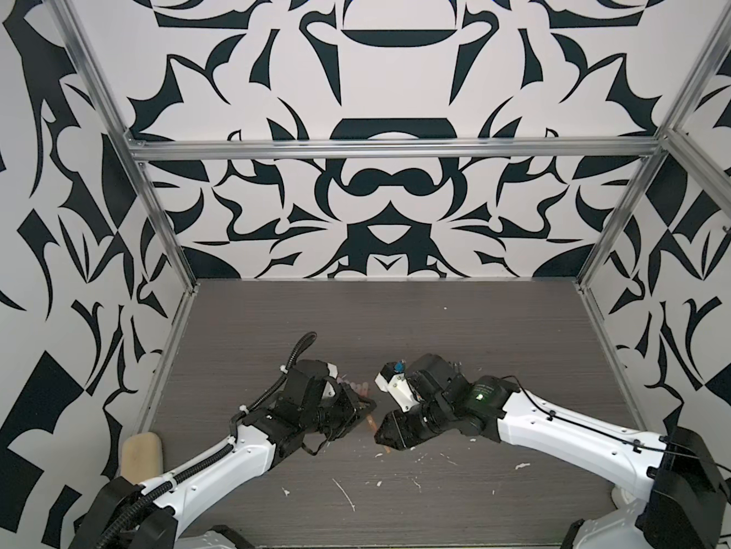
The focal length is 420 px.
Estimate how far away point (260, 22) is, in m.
0.77
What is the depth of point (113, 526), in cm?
47.1
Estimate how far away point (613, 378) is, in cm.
107.9
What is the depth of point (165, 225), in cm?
110.5
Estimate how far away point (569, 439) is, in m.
0.50
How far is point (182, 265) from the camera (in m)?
1.20
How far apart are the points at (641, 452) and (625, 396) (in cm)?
66.9
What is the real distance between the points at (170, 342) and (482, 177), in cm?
93.7
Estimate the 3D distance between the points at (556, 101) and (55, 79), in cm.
98.5
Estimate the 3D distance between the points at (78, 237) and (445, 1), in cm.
81.8
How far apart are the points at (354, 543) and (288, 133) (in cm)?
86.9
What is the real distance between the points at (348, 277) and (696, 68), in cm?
90.6
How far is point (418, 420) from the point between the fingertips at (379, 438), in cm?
13.0
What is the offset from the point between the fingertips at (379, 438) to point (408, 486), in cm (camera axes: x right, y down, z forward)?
6.2, 12.4, 8.7
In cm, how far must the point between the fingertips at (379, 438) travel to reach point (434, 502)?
19.6
